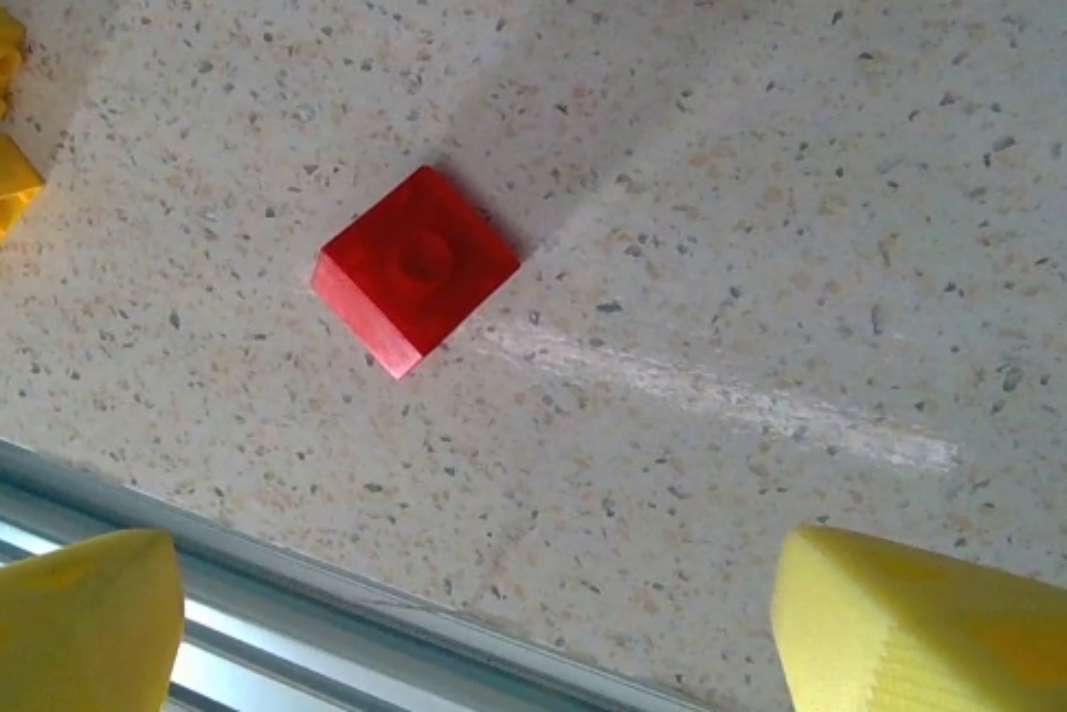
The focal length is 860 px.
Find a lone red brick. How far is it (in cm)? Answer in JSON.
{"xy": [416, 267], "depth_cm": 18.6}
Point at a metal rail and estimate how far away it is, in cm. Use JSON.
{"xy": [308, 649], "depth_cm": 26.0}
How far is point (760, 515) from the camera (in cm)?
19.3
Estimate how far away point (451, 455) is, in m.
0.220
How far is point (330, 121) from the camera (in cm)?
20.7
